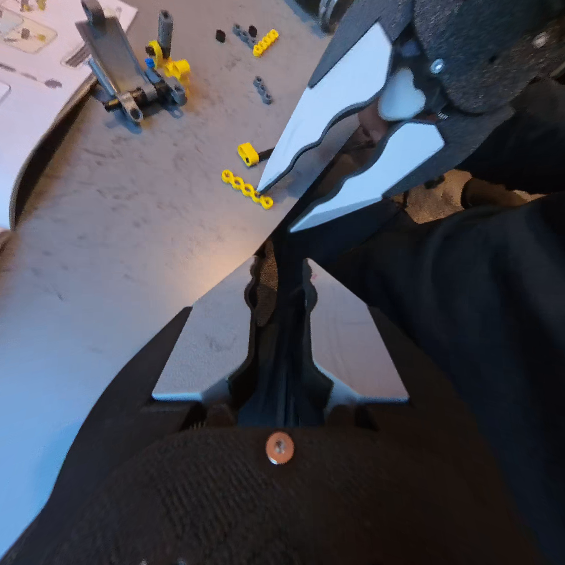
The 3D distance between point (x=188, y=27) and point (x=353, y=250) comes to 24 centimetres.
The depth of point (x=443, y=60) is 12 centimetres.
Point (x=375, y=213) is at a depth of 34 centimetres.
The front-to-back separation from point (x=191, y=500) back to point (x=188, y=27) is 14 centimetres.
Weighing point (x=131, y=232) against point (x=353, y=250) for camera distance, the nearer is point (x=131, y=232).
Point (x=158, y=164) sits 15 centimetres from the camera.
